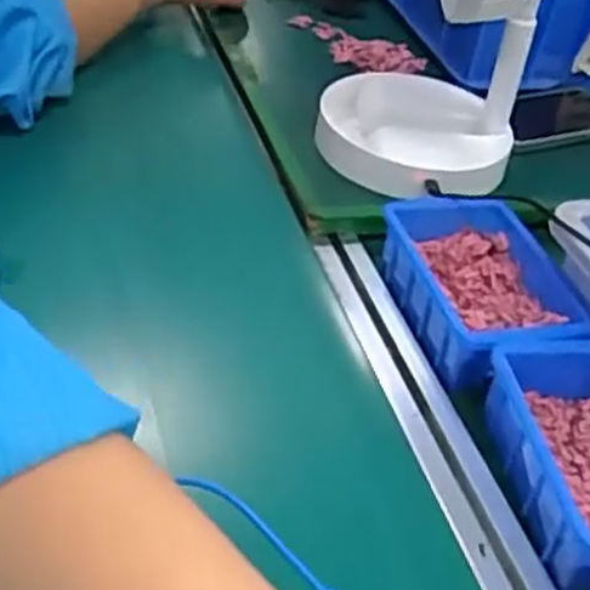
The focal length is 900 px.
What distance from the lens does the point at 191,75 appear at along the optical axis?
834 millimetres

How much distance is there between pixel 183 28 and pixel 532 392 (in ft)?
1.78

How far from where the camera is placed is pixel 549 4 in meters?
0.76

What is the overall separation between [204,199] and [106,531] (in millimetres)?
678

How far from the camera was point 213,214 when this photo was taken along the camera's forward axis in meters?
0.93

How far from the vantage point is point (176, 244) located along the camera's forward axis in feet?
3.08

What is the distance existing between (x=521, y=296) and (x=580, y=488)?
0.15 meters

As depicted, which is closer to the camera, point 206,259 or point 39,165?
point 39,165

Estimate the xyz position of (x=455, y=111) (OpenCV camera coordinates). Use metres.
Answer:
(0.133, -0.152, 0.745)

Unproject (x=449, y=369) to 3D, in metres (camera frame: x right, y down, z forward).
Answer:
(0.097, 0.047, 0.563)

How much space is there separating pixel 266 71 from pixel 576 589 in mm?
588

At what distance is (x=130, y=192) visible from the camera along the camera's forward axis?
89.4 cm

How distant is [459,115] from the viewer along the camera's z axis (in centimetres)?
74.2

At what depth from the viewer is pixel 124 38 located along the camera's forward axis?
0.86m

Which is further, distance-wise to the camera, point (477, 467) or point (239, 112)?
point (239, 112)

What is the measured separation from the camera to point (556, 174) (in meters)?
0.78

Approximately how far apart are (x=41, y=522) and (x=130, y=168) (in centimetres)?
64.5

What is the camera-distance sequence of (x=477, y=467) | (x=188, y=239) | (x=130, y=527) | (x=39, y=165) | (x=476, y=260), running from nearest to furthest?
1. (x=130, y=527)
2. (x=477, y=467)
3. (x=476, y=260)
4. (x=39, y=165)
5. (x=188, y=239)

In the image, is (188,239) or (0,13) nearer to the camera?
(0,13)

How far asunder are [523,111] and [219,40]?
0.969ft

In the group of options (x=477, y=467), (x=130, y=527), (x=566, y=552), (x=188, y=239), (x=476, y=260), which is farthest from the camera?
(x=188, y=239)

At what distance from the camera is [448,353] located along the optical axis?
0.56 metres

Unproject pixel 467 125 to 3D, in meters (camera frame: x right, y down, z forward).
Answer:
(0.140, -0.137, 0.729)
